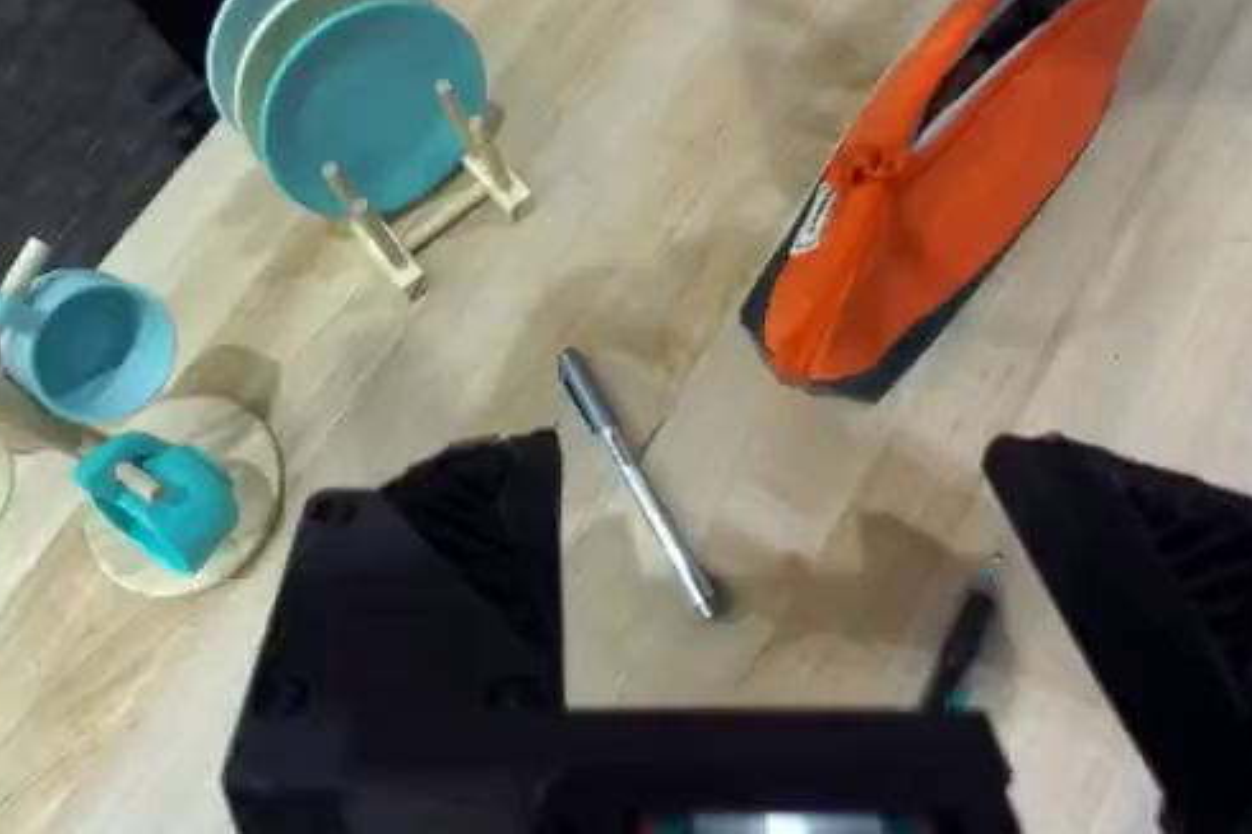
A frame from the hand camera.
* **the teal plate near (353,116) grip opening:** 0.111 meters
* **distance from the teal plate near (353,116) to the blue mug near (87,332):** 0.154 meters
* **the blue mug near (87,332) camera depth:** 0.360 meters
